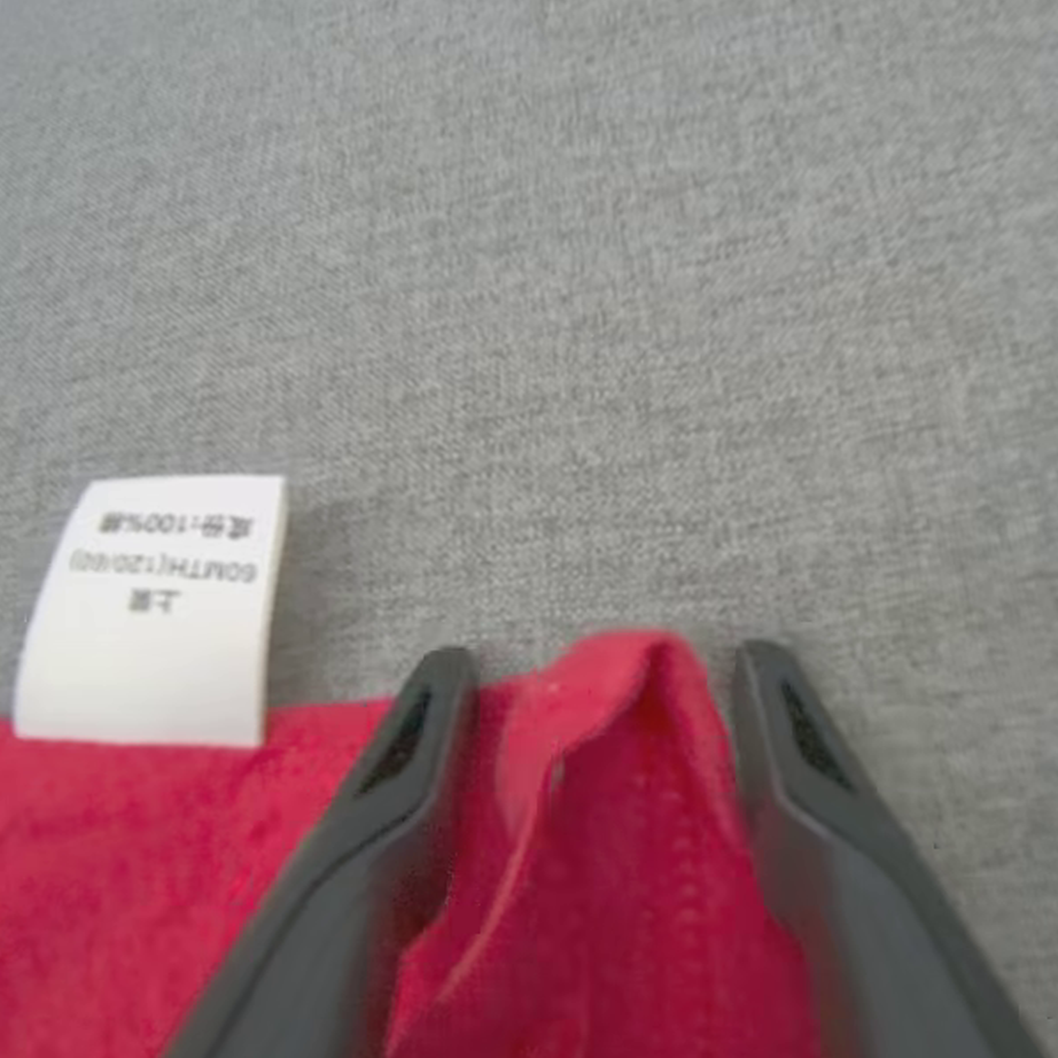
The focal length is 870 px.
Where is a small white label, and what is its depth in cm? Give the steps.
Position in the image: (147, 631)
Edge pixels: (142, 744), (157, 476)
Span in pixels = √((157 - 142)² + (744 - 476)²) = 268 px
True span ≈ 3.2 cm
Distance from the camera = focal length × true span / span in pixels = 870 × 3.2 / 268 = 10.4 cm
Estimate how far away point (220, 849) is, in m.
0.101
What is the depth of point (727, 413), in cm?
10.3
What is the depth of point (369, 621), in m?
0.107
